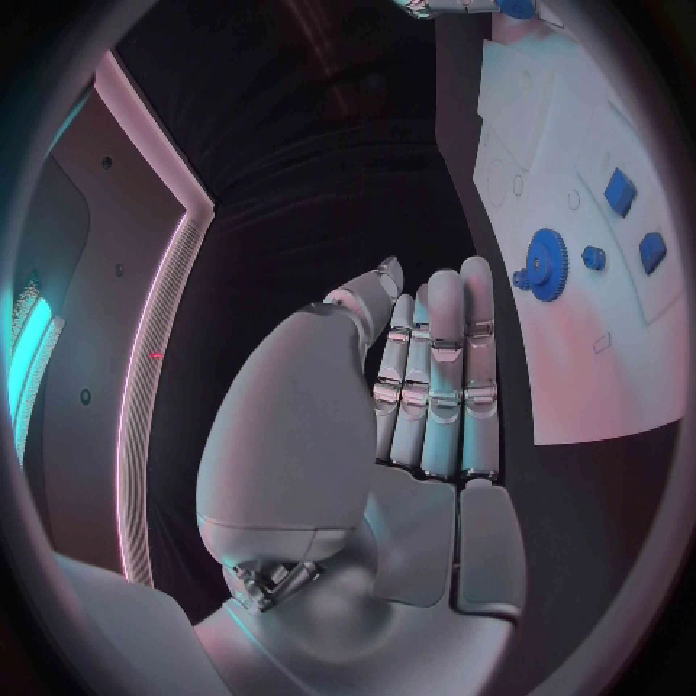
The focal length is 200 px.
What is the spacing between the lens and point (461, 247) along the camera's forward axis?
2.276 ft

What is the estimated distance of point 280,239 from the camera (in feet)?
3.23

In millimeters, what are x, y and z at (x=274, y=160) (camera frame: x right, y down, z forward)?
(-599, -1189, 1218)

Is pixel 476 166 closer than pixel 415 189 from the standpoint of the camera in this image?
Yes

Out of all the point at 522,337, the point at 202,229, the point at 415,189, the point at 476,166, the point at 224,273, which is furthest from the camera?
the point at 202,229

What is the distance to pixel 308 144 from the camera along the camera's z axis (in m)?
1.12

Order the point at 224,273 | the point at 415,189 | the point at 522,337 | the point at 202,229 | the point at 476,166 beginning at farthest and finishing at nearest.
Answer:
the point at 202,229, the point at 224,273, the point at 415,189, the point at 476,166, the point at 522,337

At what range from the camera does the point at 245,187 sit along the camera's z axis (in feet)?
4.42

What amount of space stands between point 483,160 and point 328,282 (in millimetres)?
662

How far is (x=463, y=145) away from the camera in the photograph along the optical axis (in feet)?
1.00

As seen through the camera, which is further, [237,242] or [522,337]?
[237,242]

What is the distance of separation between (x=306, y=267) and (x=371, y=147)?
847 mm

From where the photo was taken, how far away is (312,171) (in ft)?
3.65

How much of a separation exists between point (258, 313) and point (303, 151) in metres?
1.07

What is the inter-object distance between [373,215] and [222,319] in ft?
2.92

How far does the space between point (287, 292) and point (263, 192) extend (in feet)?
2.97

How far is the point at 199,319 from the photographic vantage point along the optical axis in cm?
99.6

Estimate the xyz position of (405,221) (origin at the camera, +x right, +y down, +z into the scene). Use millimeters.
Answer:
(245, -460, 801)

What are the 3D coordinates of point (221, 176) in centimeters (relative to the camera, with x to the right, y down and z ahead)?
(-121.5, -129.4, 134.0)

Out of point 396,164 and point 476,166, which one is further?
point 396,164

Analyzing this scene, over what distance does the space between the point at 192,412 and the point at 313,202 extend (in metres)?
1.14

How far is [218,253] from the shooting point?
3.800ft

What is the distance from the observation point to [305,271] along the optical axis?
2.829 ft
